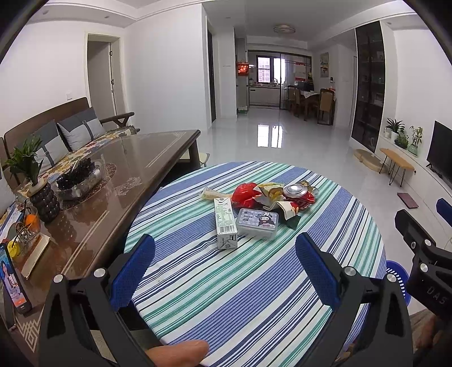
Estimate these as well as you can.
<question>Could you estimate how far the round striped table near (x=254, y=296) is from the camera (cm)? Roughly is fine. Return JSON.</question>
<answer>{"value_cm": 26}</answer>
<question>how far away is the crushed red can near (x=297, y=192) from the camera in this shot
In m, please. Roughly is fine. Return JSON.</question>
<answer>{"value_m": 0.42}</answer>
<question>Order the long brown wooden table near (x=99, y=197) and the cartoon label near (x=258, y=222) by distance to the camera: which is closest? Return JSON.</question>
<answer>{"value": "cartoon label"}</answer>
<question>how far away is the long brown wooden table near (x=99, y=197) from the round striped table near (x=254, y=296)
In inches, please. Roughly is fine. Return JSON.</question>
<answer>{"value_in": 21}</answer>
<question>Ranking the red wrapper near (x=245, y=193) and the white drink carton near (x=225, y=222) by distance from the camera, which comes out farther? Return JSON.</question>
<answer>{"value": "red wrapper"}</answer>
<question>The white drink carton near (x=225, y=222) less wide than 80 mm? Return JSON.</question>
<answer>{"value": true}</answer>
